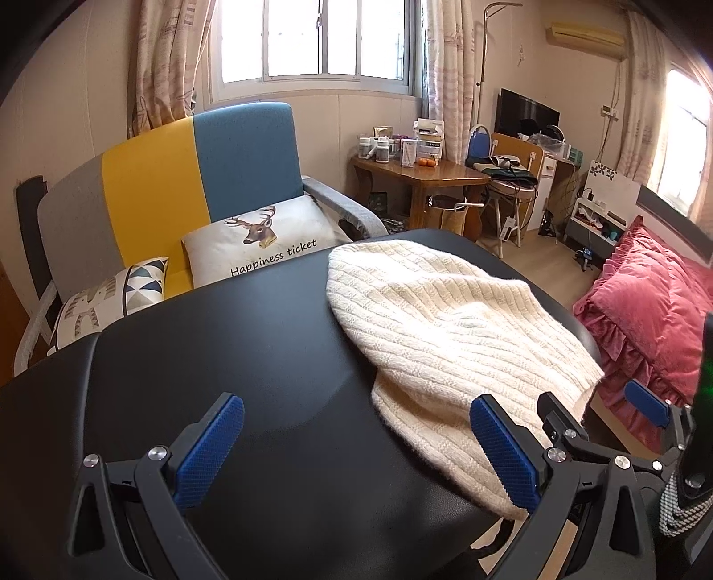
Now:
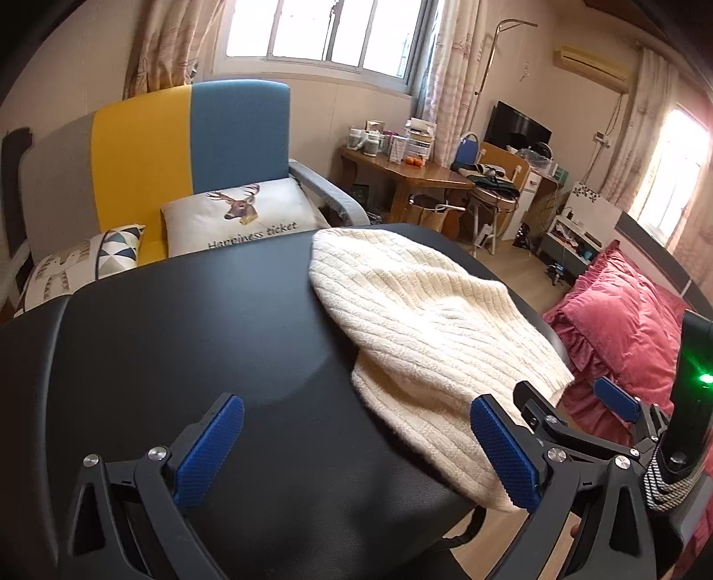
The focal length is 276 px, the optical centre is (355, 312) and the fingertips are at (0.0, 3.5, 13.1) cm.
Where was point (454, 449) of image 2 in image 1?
[473, 464]
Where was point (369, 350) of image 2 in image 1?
[386, 369]
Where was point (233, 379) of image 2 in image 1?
[256, 405]
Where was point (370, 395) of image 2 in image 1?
[389, 413]
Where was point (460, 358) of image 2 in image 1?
[477, 370]
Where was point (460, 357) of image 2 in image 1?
[477, 369]
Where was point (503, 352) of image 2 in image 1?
[524, 358]
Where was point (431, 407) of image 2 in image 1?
[450, 422]
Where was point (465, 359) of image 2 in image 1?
[482, 370]
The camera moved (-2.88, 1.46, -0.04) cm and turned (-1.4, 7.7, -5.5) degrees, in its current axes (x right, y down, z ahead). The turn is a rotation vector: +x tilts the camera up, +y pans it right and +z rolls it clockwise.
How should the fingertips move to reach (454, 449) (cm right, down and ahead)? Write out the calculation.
In image 1: (473, 464)
Lens distortion: too large to triangulate
Estimated depth ~ 23.9 cm
Right of the camera ~ 9.9 cm
Down from the camera ~ 13.7 cm
From the fingertips = (right, down, depth) - fingertips = (9.9, 13.7, 23.9) - (0.0, 3.5, 13.1) = (9.9, 10.2, 10.8) cm
Would closing now pinch that exact spot? no
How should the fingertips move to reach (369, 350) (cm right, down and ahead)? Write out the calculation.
In image 1: (386, 369)
Lens distortion: small
With the camera's turn undone = (386, 369) rotated by (1.4, -7.7, 5.5) degrees = (344, 363)
Disparity in x = 344 - 369 = -25 px
Pixels from centre = 344 - 355 = -11 px
Depth = (focal length * move right - pixels from centre * move ahead) / disparity = (276 * (-2.88) - (-11) * (-0.04)) / (-25) = (-794.88 - 0.44) / (-25) = -795.32 / (-25) = 31.8 cm
Right of the camera = (x - centre x) * depth / focal length = (369 - 355) * 31.8 / 276 = 1.6 cm
Down from the camera = (y - centre y) * depth / focal length = (350 - 312) * 31.8 / 276 = 4.4 cm
From the fingertips = (right, down, depth) - fingertips = (1.6, 4.4, 31.8) - (0.0, 3.5, 13.1) = (1.6, 0.9, 18.7) cm
Would closing now pinch that exact spot? no
